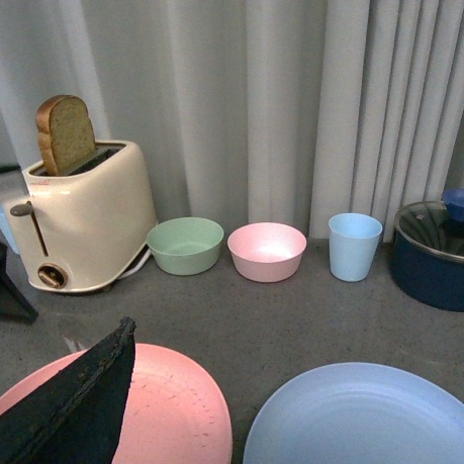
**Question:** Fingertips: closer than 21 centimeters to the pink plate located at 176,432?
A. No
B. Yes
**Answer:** A

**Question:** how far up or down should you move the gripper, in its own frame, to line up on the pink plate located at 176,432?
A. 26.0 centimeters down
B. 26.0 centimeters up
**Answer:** A

